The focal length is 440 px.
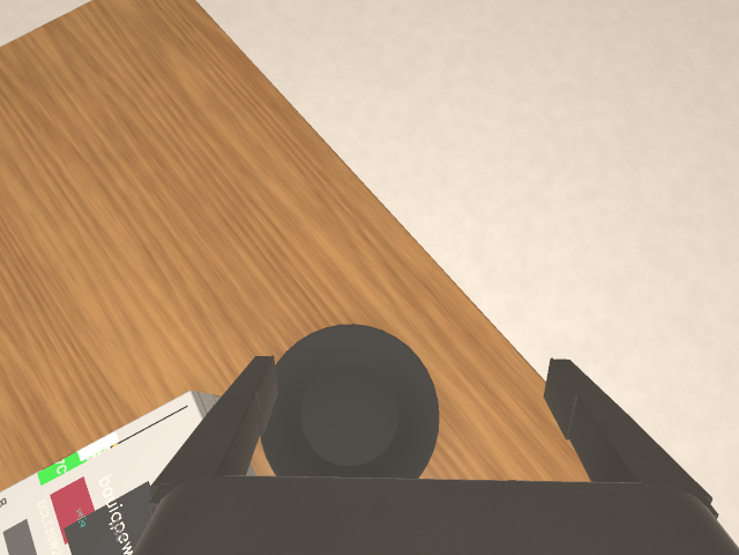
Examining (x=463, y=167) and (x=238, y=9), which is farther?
(x=238, y=9)

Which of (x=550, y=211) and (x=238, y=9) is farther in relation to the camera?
(x=238, y=9)

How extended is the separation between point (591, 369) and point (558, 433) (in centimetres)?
108.8

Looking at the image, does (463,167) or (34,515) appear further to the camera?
(463,167)

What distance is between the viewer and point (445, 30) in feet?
5.911

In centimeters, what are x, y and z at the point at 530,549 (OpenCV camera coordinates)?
(2.7, 4.6, 7.3)

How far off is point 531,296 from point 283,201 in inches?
45.27

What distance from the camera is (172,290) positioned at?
465 mm

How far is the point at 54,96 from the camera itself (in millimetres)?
540

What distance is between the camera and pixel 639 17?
6.055 ft

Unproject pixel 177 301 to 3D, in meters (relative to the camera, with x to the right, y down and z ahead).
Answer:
(-0.203, 0.025, 0.461)

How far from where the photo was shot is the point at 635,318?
143.1 cm

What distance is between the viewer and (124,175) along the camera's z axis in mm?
507

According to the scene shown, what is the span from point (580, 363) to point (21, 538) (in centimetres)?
140.7

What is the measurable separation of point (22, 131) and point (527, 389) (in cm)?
64.7

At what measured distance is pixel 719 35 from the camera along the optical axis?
1.824 metres

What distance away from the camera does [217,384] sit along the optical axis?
1.429 ft
